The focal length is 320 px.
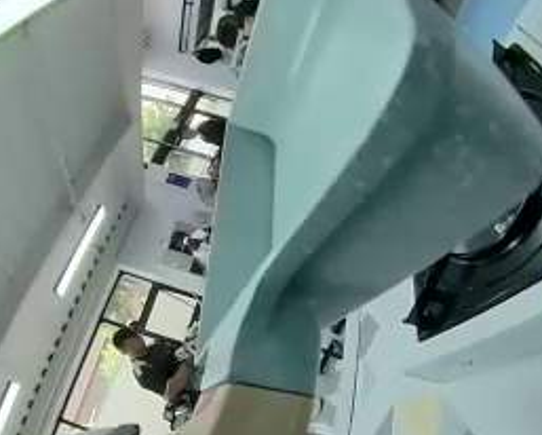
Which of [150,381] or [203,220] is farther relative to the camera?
[203,220]

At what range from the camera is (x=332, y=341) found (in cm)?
231.1

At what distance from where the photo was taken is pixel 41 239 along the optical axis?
8.961 feet

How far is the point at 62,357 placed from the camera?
3679 millimetres

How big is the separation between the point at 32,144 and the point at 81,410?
3724 millimetres

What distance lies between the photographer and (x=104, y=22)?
287.8cm

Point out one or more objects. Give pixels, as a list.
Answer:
- pan [357,148]

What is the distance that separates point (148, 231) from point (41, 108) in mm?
2881

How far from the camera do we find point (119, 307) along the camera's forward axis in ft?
14.59

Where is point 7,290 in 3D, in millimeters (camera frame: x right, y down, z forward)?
(-2436, 592, 2318)

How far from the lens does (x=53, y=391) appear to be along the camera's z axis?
11.206 ft

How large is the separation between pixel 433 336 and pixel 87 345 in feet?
16.14

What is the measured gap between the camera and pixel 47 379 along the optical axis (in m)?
3.45

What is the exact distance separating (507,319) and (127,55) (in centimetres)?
425.4

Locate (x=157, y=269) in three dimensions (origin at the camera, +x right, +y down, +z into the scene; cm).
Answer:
(-176.9, 77.8, 473.8)

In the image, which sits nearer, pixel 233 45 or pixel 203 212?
pixel 233 45

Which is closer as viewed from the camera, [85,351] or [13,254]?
[13,254]

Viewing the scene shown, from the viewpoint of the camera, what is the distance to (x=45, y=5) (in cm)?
155.9
